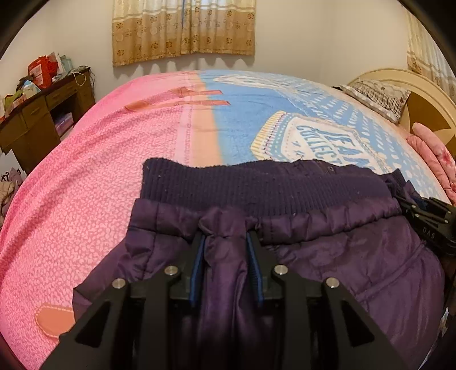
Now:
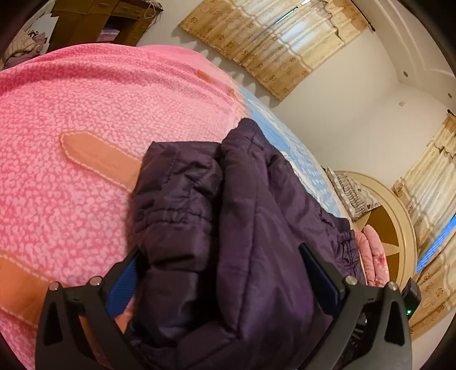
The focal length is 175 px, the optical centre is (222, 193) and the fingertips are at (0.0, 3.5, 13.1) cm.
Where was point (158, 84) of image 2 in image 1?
[73, 183]
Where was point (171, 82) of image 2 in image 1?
[84, 167]
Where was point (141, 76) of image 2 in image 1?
[52, 197]
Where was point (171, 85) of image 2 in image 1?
[86, 169]
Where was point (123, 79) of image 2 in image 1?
[42, 216]
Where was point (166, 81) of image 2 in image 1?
[77, 173]
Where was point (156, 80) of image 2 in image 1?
[68, 182]
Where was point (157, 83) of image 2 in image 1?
[72, 184]
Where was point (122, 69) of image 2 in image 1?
[34, 210]
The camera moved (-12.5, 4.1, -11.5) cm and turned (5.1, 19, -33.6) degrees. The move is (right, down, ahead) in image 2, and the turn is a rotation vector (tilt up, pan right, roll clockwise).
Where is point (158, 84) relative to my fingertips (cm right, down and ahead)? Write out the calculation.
Match in image 1: (73, 183)
Lens distortion: too large to triangulate
Depth ≈ 21.9 cm
Right of the camera ≈ -9.8 cm
Down from the camera ≈ -16.9 cm
Offset = (right, down, depth) − fingertips = (-9.8, -16.9, 21.9) − (0.0, 3.5, 13.1) = (-9.8, -20.4, 8.8) cm
Would the fingertips close on that exact spot? no
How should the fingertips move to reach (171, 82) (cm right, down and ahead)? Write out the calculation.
Match in image 1: (84, 167)
Lens distortion: too large to triangulate
Depth ≈ 24.7 cm
Right of the camera ≈ -8.6 cm
Down from the camera ≈ -18.9 cm
Offset = (right, down, depth) − fingertips = (-8.6, -18.9, 24.7) − (0.0, 3.5, 13.1) = (-8.6, -22.4, 11.6) cm
Would the fingertips close on that exact spot? no
